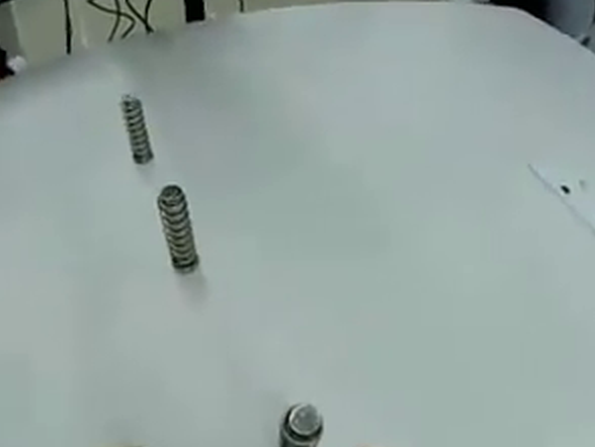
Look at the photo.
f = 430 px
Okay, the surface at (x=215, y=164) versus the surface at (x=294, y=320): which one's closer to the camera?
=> the surface at (x=294, y=320)
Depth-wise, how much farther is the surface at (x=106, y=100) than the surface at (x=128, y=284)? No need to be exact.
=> 6 inches
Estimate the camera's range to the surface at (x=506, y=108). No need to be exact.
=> 18 inches
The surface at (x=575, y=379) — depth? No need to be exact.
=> 8 inches
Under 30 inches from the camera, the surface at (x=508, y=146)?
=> yes
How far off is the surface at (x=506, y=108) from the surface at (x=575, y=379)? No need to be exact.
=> 13 inches
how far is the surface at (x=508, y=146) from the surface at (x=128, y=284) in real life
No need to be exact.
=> 14 inches
